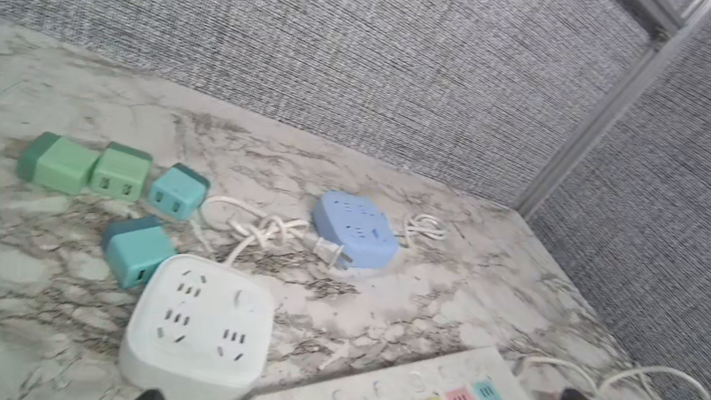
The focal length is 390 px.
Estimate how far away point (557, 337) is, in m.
0.590
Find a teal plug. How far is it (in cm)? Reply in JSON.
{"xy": [178, 190], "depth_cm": 37.1}
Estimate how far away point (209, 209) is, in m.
0.409
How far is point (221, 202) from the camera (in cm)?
42.7
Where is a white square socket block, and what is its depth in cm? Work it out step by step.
Position in the image: (198, 330)
Endpoints: (135, 308), (264, 363)
Size in the image = sqrt((264 - 135)**2 + (363 - 308)**2) = 140 px
True size ~ 9.4 cm
Depth = focal length * true size / size in the image = 390 * 9.4 / 140 = 26.2 cm
